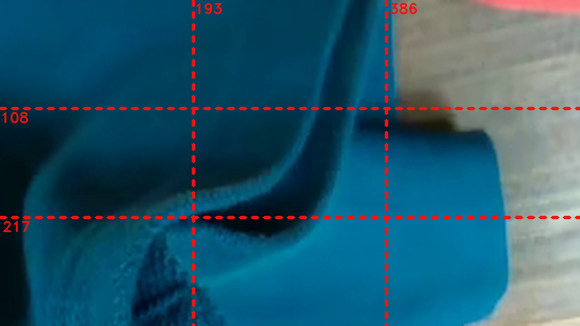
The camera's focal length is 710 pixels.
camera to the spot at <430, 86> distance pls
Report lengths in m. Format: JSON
{"value_m": 0.233}
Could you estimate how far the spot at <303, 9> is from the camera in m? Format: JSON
{"value_m": 0.208}
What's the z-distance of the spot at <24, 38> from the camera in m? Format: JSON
{"value_m": 0.213}
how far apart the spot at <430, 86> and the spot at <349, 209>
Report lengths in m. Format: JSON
{"value_m": 0.048}
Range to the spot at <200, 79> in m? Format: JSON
{"value_m": 0.207}
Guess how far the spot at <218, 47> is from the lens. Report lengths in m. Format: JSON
{"value_m": 0.211}
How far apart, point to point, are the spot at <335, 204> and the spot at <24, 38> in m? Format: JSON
{"value_m": 0.109}
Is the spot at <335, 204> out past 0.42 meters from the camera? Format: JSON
{"value": false}
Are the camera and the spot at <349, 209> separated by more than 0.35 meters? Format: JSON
{"value": false}
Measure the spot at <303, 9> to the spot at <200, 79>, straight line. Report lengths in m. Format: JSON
{"value_m": 0.035}
